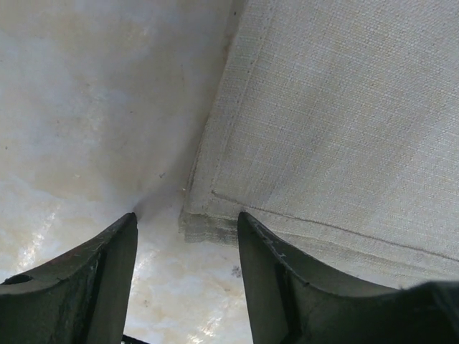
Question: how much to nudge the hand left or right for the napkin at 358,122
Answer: Probably 7cm right.

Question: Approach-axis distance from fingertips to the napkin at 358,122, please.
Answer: 2cm ahead.

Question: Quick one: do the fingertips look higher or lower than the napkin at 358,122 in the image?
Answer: In the image, the fingertips appear lower than the napkin at 358,122.

